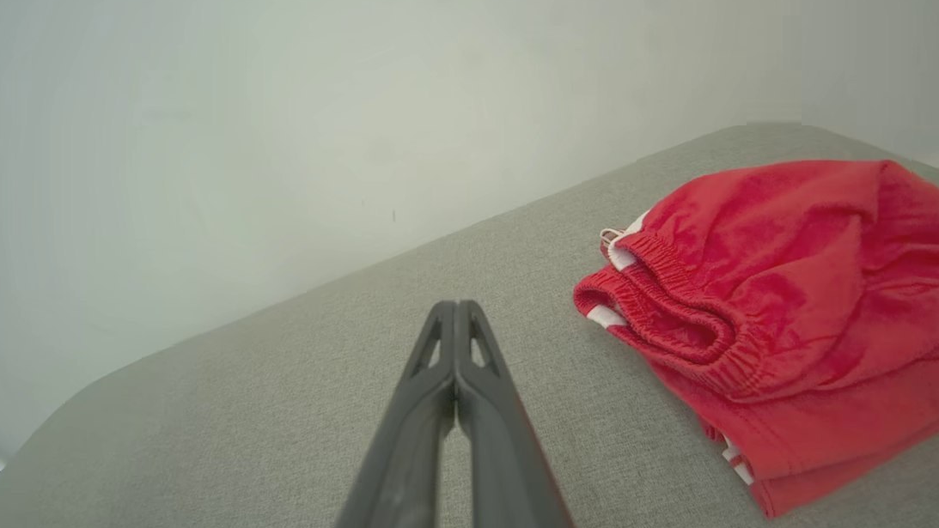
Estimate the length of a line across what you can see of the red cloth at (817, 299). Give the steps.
True span ≈ 15.2 cm
Endpoints: (750, 168), (896, 452)
Span in the image = √((896 - 750)² + (452 - 168)²) = 319 px
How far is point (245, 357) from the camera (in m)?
0.439
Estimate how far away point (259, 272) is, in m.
0.663
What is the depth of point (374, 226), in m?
0.636
